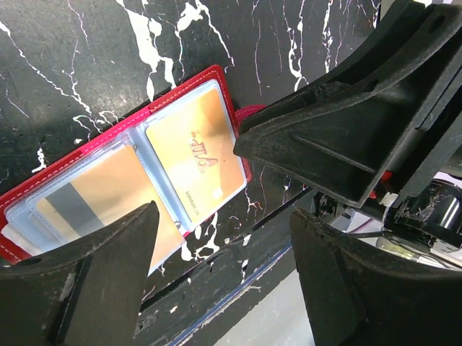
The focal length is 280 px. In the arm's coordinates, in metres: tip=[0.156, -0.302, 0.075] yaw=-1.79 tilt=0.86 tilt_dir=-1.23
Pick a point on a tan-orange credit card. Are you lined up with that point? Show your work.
Tan-orange credit card: pixel (191, 140)
Going straight down, the gripper lands at: (169, 180)
Offset right in the picture ≈ 0.019 m
Offset up in the picture ≈ 0.023 m
Picture right, in the arm's axes = (cos(yaw), sin(yaw)) = (cos(-1.79), sin(-1.79)) = (-0.217, -0.976)
Picture up, in the arm's axes = (-sin(yaw), cos(yaw)) = (0.976, -0.217)
Move = offset right × picture right + offset up × picture up = 0.019 × (-0.217, -0.976) + 0.023 × (0.976, -0.217) = (0.018, -0.024) m
New position = tip + move = (0.156, -0.302) + (0.018, -0.024) = (0.174, -0.326) m
Distance to move = √(0.018² + (-0.024)²) = 0.030 m
Lined up (within 0.02 m)? 0.030 ≥ 0.02, so no
